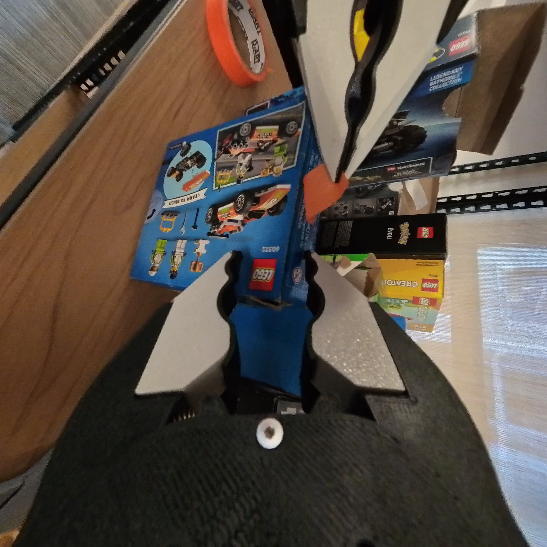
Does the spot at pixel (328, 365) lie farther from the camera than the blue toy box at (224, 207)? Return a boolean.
False

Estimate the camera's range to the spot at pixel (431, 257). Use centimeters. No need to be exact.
34 centimeters

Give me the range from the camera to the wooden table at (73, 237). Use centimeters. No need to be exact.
17 centimeters

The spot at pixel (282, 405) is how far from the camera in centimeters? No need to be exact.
18 centimeters

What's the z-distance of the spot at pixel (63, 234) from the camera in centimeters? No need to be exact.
17 centimeters

